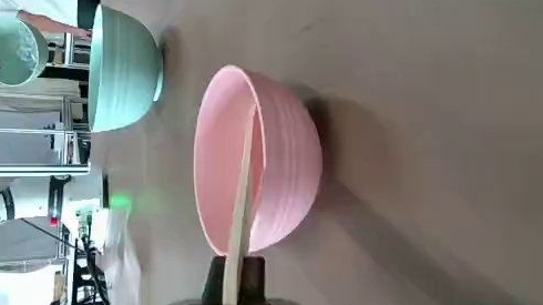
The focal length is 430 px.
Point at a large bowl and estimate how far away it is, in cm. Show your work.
Location: (126, 58)
Edge pixels: (125, 14), (125, 125)
Apparent span = 125 - 14 = 111 px
True span ≈ 16.5 cm
Depth = focal length * true span / apparent span = 430 * 16.5 / 111 = 63.9 cm
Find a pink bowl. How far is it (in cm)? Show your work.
Location: (287, 155)
Edge pixels: (258, 74), (258, 250)
Apparent span = 250 - 74 = 176 px
True span ≈ 10.0 cm
Depth = focal length * true span / apparent span = 430 * 10.0 / 176 = 24.4 cm
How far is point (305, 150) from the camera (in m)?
0.243
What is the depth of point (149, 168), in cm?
74.4
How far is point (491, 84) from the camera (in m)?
0.171
